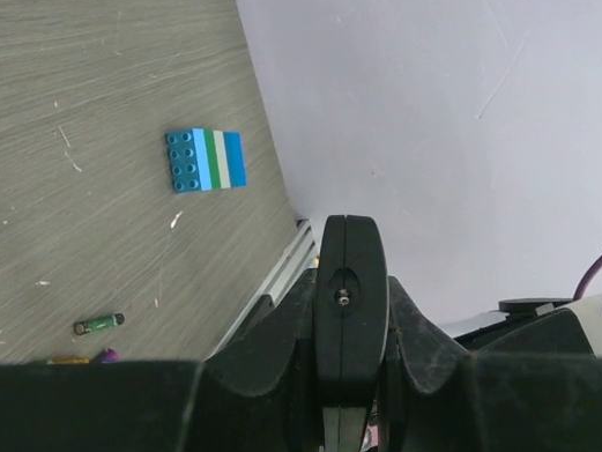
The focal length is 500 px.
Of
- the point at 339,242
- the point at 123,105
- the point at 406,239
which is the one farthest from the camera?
the point at 406,239

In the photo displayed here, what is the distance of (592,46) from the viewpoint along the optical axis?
0.62 metres

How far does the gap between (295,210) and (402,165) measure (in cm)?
20.1

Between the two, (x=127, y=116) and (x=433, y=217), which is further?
(x=433, y=217)

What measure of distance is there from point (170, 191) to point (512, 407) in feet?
1.71

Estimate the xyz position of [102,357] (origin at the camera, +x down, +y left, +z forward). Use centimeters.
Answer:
(10.6, 15.8, 42.3)

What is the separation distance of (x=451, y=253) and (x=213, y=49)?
0.48 metres

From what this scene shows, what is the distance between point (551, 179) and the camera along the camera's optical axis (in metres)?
0.71

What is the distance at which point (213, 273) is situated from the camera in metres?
0.59

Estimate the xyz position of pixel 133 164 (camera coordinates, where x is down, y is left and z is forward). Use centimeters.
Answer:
(-5.7, 15.3, 48.1)

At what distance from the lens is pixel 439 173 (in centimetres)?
75.8

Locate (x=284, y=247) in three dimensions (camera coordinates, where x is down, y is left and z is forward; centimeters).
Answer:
(3.4, 2.2, 77.9)

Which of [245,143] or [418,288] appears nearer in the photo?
[245,143]

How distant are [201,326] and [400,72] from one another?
1.447 ft

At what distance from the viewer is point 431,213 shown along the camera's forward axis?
0.79m

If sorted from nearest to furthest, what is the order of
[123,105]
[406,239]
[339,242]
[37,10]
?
[339,242]
[37,10]
[123,105]
[406,239]

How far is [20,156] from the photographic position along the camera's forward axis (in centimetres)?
37.4

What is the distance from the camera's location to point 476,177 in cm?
74.4

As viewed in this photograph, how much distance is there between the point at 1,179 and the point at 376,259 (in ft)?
1.13

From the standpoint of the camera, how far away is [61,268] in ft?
1.30

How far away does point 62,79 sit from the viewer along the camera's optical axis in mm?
416

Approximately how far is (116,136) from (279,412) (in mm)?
447

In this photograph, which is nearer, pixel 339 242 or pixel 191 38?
pixel 339 242
